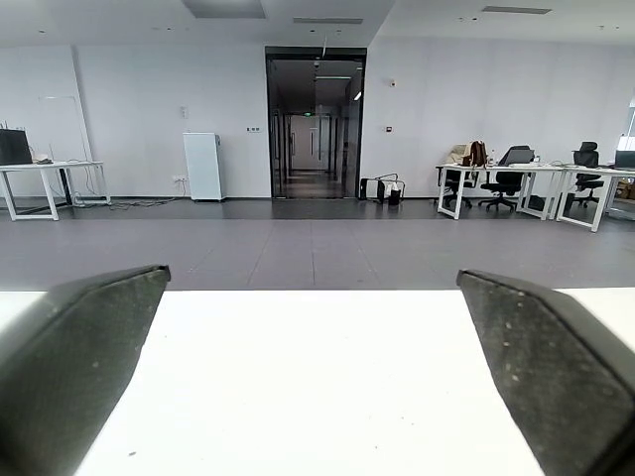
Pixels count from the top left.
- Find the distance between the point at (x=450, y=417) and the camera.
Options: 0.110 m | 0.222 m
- 0.222 m
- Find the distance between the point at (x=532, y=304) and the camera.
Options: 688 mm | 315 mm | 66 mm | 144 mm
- 66 mm
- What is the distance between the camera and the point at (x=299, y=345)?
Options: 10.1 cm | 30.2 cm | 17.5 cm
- 30.2 cm
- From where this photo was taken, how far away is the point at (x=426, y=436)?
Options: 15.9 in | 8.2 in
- 8.2 in
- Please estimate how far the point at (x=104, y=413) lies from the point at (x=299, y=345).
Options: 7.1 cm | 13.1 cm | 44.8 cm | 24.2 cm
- 24.2 cm
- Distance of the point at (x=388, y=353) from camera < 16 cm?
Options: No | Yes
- No
